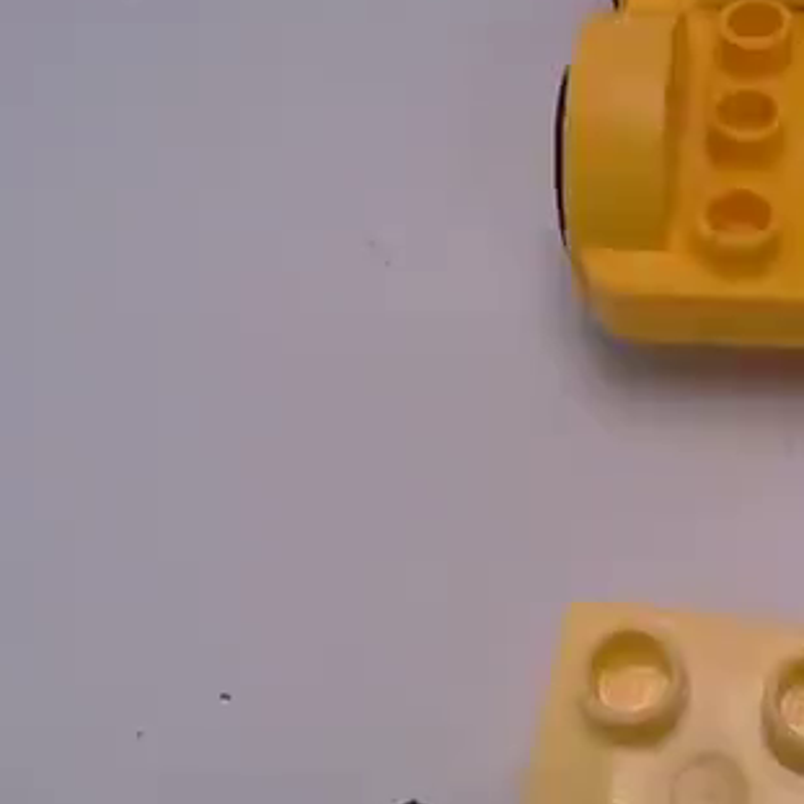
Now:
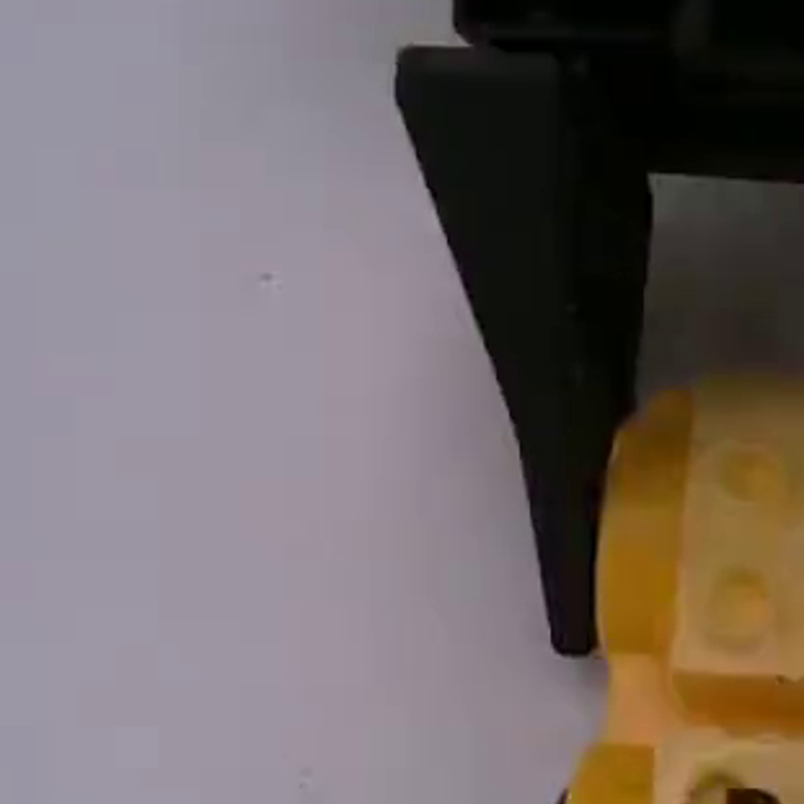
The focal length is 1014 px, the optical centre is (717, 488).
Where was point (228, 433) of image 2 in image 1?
out of view
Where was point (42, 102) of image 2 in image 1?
out of view
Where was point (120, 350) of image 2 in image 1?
out of view
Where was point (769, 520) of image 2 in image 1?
out of view
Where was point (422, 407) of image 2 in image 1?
out of view
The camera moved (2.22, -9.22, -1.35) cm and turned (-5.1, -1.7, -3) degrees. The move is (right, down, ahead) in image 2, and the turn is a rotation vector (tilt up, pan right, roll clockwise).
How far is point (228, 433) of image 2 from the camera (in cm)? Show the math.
Same point in image 1: out of view, so can't triangulate
Estimated depth ~ 17.5 cm
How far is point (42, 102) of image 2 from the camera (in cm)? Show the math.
Same point in image 1: out of view, so can't triangulate
Estimated depth ~ 20.5 cm
